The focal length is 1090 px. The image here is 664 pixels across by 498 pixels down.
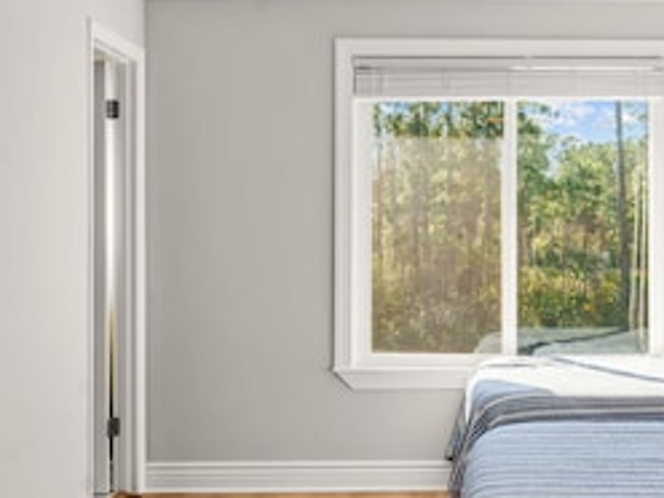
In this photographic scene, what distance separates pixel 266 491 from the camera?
17.4 feet

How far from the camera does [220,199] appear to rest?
5345 mm

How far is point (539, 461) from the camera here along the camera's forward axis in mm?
2588

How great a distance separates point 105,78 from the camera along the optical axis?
528 centimetres

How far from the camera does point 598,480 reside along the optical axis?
2394 mm

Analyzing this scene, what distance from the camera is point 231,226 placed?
5.34 meters

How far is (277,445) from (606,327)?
5.50 feet

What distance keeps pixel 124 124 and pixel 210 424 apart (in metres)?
1.45

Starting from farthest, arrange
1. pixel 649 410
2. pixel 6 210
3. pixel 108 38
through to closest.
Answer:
pixel 108 38 → pixel 6 210 → pixel 649 410

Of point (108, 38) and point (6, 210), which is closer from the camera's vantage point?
point (6, 210)

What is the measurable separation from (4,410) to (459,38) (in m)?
2.61

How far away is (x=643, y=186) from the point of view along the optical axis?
5167 mm

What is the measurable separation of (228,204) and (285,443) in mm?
1161

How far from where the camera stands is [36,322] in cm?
420

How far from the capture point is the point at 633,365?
14.7 feet

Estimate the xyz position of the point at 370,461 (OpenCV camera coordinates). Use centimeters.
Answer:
(19, 101, 527)

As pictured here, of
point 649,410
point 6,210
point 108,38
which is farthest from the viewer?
point 108,38

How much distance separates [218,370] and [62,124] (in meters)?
1.50

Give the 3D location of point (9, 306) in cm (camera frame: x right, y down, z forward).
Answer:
(-107, 19, 397)

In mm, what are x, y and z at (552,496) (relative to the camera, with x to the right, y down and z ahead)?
(464, 524, 2271)

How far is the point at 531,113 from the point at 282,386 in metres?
1.77

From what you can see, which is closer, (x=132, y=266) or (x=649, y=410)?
(x=649, y=410)

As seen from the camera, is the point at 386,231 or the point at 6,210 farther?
the point at 386,231
